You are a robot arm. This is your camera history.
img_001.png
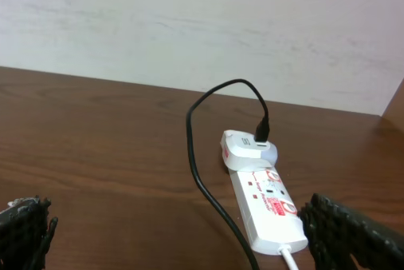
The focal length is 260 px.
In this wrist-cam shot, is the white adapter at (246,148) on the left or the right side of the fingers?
Right

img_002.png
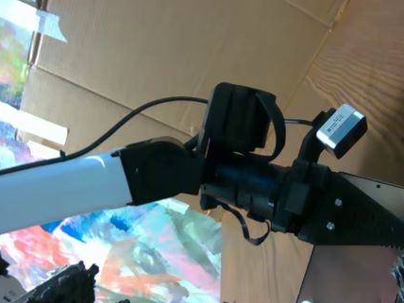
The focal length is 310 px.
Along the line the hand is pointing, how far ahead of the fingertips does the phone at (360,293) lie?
About 0.119 metres

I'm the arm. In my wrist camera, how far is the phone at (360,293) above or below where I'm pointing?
Down: 0.131 metres

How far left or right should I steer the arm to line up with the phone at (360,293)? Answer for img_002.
Right: 0.106 metres

